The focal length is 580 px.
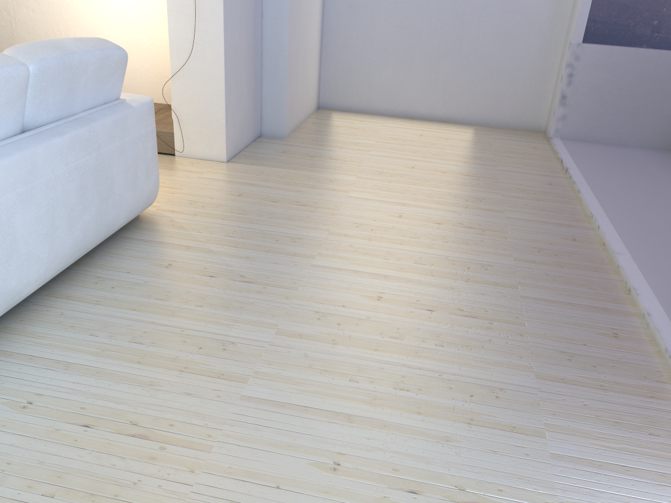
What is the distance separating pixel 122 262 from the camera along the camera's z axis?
2.45 m

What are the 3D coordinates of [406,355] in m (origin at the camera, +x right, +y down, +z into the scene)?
(0.24, 0.36, 1.98)

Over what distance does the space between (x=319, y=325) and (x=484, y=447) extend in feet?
2.43

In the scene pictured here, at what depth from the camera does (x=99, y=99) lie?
2.48m

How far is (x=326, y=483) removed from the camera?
4.83 ft

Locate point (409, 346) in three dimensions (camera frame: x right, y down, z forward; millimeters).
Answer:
(260, 334, 2034)

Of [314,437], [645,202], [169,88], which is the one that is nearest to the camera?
[314,437]

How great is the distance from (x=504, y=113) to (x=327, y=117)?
1557mm

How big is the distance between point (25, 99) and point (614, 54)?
13.6 ft

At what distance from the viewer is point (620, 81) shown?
14.9 feet

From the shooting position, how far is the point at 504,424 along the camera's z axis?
67.3 inches

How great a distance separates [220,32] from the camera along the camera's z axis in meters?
3.41

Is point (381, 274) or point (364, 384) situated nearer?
point (364, 384)

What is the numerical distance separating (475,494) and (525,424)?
1.10ft

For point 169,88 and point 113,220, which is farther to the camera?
point 169,88

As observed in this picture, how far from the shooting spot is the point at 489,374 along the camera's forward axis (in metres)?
1.92

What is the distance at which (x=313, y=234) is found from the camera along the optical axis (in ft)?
9.29

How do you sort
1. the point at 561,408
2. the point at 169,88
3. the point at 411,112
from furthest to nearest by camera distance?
the point at 411,112
the point at 169,88
the point at 561,408

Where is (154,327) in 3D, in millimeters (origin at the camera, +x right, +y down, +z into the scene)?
(-633, 268, 2037)

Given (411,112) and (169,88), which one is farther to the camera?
(411,112)

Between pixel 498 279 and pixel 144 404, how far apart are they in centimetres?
155

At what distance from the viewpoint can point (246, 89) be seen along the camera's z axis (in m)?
3.94

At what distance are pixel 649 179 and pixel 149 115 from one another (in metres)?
3.22
